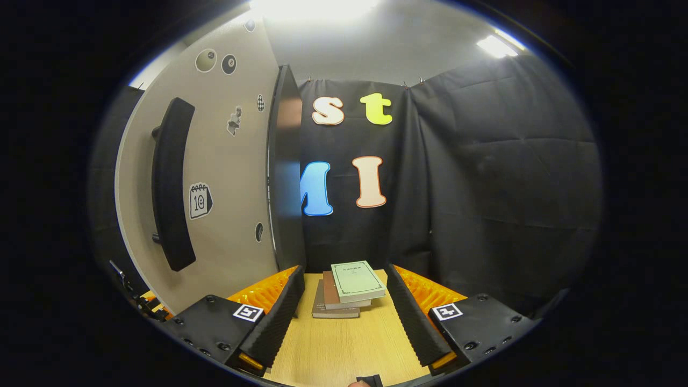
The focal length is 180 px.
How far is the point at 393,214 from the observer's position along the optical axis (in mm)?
937

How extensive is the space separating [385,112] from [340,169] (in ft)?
1.73

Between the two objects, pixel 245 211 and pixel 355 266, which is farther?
pixel 355 266

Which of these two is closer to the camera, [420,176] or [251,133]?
[251,133]

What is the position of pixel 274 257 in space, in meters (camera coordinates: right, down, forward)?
(-0.170, 0.163, 0.368)

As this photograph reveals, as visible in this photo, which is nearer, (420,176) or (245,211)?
(245,211)

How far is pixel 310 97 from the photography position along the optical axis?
0.90 m

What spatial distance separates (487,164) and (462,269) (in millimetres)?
597

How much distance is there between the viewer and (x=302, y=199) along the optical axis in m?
0.85

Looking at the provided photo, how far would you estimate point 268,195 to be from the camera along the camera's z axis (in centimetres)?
36.4

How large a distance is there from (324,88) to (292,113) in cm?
65.0

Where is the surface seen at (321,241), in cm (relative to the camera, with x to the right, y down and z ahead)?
(-12.8, 26.6, 89.7)

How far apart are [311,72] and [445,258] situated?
164.7cm

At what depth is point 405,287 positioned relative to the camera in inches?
3.83

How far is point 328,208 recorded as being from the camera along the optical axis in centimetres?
88.6

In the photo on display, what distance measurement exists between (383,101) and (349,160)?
540 mm

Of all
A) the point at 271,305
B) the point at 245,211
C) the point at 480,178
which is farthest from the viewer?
the point at 480,178

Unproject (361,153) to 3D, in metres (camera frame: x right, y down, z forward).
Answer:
(0.092, -0.277, 0.914)

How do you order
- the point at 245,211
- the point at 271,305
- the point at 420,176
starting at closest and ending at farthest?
the point at 271,305 → the point at 245,211 → the point at 420,176

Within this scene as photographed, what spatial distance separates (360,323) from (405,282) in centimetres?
45.2

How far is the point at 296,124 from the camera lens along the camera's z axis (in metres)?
0.58

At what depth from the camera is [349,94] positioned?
0.93 meters

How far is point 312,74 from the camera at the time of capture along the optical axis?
94.6 cm
